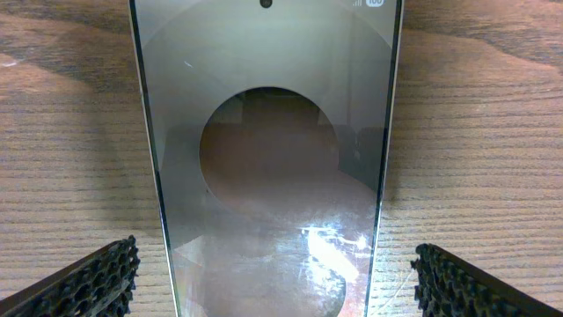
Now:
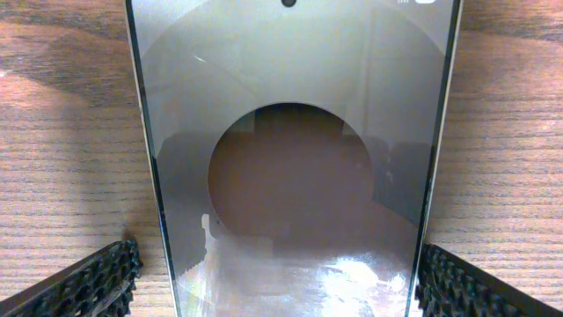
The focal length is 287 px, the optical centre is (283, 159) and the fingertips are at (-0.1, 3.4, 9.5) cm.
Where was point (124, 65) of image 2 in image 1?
[125, 56]
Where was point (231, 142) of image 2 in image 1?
[219, 121]
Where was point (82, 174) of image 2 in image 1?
[85, 153]
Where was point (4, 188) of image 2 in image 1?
[12, 167]
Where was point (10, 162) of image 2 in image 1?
[19, 142]
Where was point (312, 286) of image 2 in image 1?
[290, 247]
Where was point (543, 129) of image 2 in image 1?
[476, 111]
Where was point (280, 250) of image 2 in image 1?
[262, 216]
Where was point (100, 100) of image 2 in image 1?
[103, 86]
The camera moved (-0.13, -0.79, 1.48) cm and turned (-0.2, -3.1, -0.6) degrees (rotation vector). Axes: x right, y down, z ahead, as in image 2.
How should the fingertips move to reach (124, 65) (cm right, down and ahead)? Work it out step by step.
Same point in image 1: (125, 56)
Lens distortion: small
Without the rotation = (125, 56) rotated by (0.2, 3.1, 0.6) degrees = (146, 56)
Parallax in x = 146 - 124 = 22 px
Pixels from centre = 146 - 283 = -137 px
Depth = (focal length * move right - pixels from centre * move ahead) / parallax = (287 * (-0.13) - (-137) * 1.48) / 22 = (-37.31 - (-202.76)) / 22 = 165.45 / 22 = 7.5 cm
Right of the camera = (x - centre x) * depth / focal length = (124 - 283) * 7.5 / 287 = -4.2 cm
Down from the camera = (y - centre y) * depth / focal length = (65 - 159) * 7.5 / 287 = -2.5 cm
From the fingertips = (right, down, depth) - fingertips = (-4.2, -2.5, 7.5) - (-0.1, 3.4, 9.5) = (-4.1, -5.9, -2.0) cm
Between the fingers? no
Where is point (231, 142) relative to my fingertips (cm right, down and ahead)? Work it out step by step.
Same point in image 1: (219, 121)
Lens distortion: small
Without the rotation = (219, 121) rotated by (0.2, 3.1, 0.6) degrees = (235, 120)
Parallax in y = 120 - 142 = -22 px
Pixels from centre = 120 - 159 = -39 px
Depth = (focal length * move down - pixels from centre * move ahead) / parallax = (287 * (-0.79) - (-39) * 1.48) / (-22) = (-226.73 - (-57.72)) / (-22) = -169.01 / (-22) = 7.7 cm
Right of the camera = (x - centre x) * depth / focal length = (231 - 283) * 7.7 / 287 = -1.4 cm
Down from the camera = (y - centre y) * depth / focal length = (142 - 159) * 7.7 / 287 = -0.5 cm
From the fingertips = (right, down, depth) - fingertips = (-1.4, -0.5, 7.7) - (-0.1, 3.4, 9.5) = (-1.3, -3.9, -1.8) cm
Between the fingers? no
